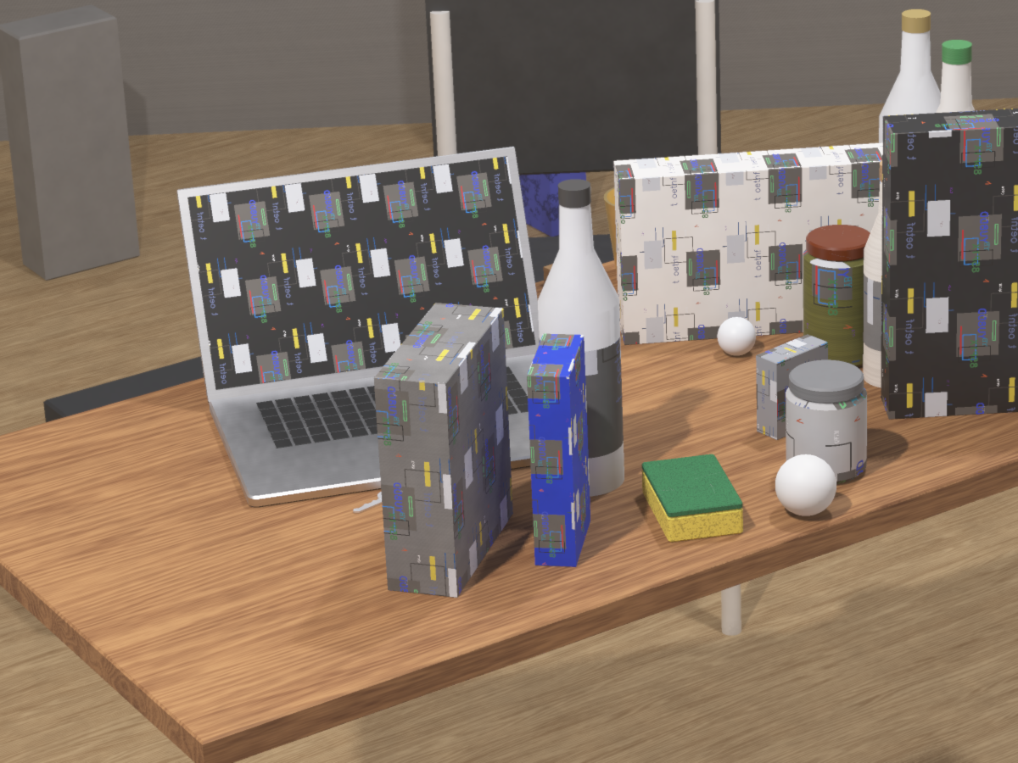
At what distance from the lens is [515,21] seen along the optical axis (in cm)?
454.2

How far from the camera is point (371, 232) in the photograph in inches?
127.90

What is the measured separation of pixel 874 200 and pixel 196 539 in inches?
32.04

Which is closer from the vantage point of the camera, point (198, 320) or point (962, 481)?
point (962, 481)

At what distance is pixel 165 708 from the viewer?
8.752ft

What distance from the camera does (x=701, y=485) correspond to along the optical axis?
2.937 meters

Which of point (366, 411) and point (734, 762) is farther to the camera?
point (734, 762)

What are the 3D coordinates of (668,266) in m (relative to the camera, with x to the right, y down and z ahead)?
(0.166, -0.119, 3.284)

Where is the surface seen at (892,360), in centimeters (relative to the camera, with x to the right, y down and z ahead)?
(37.5, -2.0, 309.8)

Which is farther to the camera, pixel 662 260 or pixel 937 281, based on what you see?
pixel 662 260

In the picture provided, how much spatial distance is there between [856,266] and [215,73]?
11.412ft

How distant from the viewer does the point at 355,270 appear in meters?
3.243

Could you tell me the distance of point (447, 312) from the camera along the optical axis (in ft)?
9.447

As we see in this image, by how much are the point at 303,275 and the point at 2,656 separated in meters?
1.498

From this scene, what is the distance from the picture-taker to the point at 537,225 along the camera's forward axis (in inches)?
234.60

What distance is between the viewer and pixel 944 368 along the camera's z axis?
3104mm

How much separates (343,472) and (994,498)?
204.3 cm
